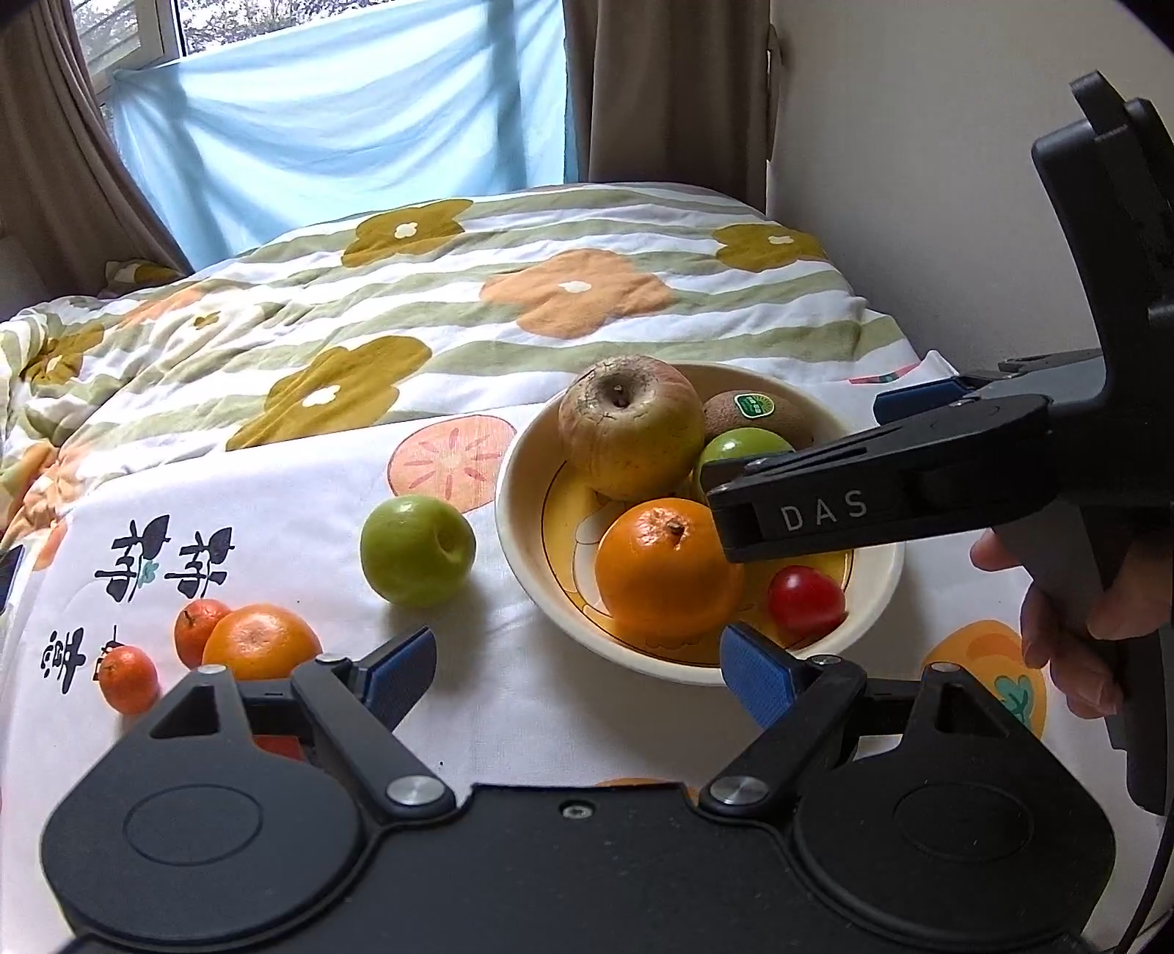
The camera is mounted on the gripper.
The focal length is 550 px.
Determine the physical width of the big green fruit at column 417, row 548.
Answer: 5.3 centimeters
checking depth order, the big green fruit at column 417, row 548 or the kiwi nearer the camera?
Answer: the big green fruit
